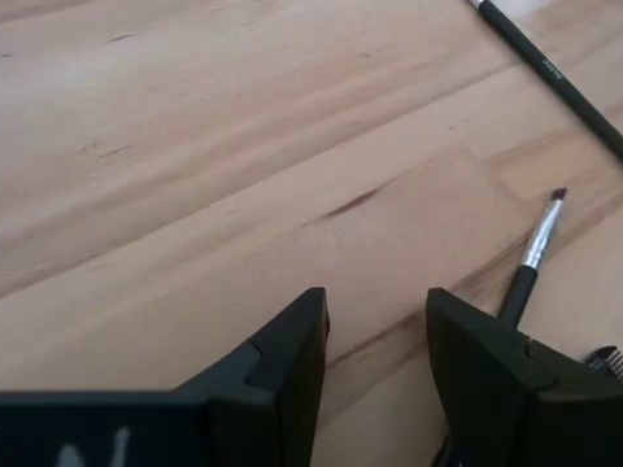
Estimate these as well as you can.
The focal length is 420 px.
Q1. Give a pixel on a loose brush, and its distance along the optical axis in cm.
A1. (536, 254), 11 centimeters

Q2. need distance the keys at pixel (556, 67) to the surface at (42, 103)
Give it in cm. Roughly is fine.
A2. No keys in view, so I can't say.

